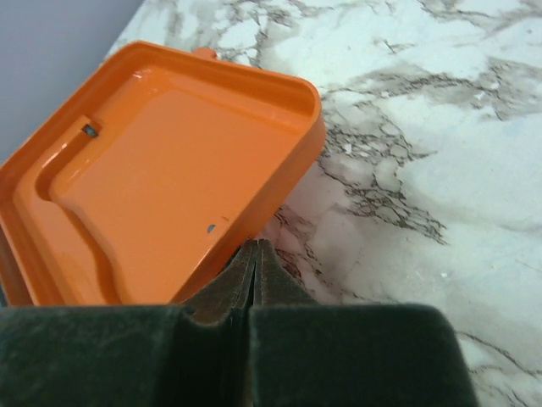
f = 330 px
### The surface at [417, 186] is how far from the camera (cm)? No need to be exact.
21 cm

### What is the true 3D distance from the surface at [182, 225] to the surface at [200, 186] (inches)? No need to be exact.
1 in

